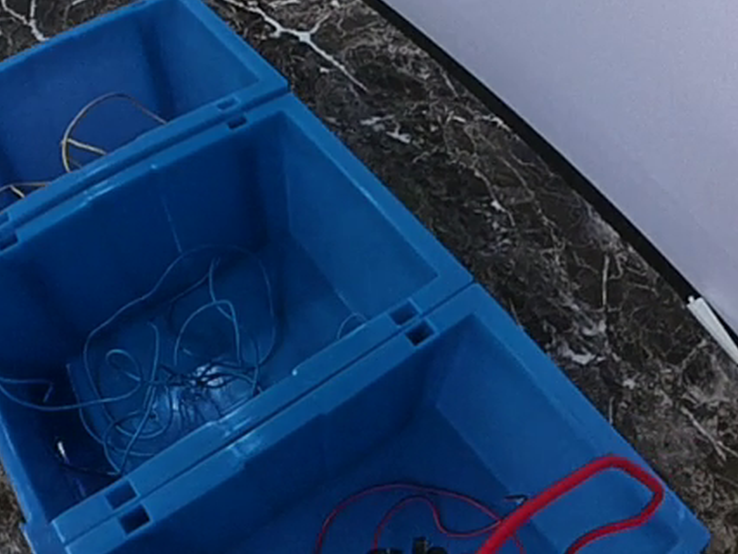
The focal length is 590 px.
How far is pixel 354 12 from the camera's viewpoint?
55.5 cm

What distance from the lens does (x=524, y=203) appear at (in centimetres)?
43.1

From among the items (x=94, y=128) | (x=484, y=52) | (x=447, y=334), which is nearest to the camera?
(x=447, y=334)

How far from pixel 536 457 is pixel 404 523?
0.09m

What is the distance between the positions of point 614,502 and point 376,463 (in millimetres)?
136

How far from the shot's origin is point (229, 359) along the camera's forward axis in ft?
1.15

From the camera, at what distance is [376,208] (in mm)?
277

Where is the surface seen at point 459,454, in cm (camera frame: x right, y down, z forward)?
(5.1, 10.0, 32.3)

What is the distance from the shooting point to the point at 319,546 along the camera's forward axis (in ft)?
0.96

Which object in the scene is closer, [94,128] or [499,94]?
[94,128]

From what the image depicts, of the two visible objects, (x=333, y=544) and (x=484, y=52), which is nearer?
(x=333, y=544)

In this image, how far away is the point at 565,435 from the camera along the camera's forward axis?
23.4 centimetres

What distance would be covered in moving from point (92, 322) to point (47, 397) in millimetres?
56

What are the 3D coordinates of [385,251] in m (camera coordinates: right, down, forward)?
(0.008, -0.012, 0.292)

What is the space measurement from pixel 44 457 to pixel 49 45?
0.26 metres

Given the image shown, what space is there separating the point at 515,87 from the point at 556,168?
8.2 centimetres

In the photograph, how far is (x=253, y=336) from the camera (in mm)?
357

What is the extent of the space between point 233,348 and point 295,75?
0.863 feet

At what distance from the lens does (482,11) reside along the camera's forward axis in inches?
19.03

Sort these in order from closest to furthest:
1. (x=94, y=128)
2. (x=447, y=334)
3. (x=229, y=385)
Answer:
(x=447, y=334), (x=229, y=385), (x=94, y=128)

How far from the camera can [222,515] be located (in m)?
0.24

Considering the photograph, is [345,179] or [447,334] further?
[345,179]

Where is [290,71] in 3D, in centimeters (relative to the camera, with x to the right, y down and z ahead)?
(-7.1, -18.0, 50.0)
